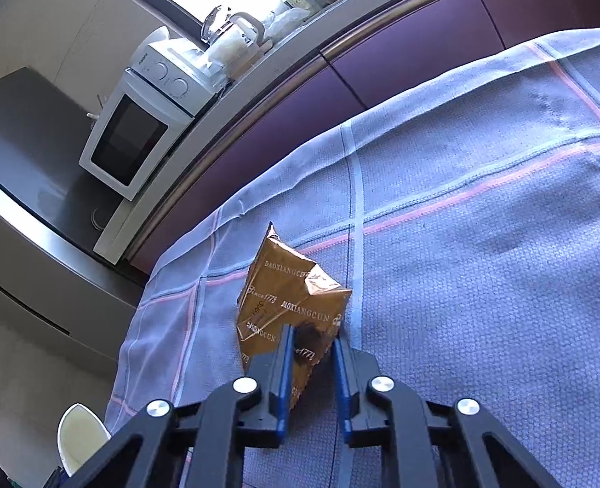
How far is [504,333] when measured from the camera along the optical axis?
0.07 metres

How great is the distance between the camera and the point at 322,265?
0.16 m

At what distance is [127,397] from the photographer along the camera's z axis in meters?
0.26

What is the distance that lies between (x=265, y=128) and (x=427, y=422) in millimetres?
509

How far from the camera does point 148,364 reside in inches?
9.65

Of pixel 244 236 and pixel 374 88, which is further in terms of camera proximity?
pixel 374 88

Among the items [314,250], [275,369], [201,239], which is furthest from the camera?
[201,239]

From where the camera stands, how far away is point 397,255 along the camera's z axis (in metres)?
0.12

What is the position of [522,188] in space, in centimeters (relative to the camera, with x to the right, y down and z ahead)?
(9.5, -2.5, 9.1)

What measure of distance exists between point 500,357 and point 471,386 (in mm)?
14

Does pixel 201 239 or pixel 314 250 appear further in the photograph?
pixel 201 239

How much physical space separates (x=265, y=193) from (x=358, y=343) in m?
0.17

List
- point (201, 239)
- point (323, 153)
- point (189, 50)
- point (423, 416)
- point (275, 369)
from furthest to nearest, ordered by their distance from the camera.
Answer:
point (189, 50) > point (201, 239) > point (323, 153) > point (275, 369) > point (423, 416)

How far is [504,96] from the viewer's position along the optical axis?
11.5 centimetres

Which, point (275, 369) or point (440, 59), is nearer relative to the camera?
point (275, 369)

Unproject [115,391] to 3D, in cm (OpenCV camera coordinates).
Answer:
(-26.5, 20.2, 29.4)

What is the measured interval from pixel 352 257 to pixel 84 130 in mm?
1232

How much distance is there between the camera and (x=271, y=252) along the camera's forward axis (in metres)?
0.14

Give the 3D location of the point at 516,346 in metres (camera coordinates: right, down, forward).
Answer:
(0.071, 0.033, 0.068)

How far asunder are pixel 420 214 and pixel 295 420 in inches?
4.48

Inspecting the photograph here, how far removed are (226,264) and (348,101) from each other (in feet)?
1.26

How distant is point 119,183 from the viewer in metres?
0.75

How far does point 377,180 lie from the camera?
0.16 meters
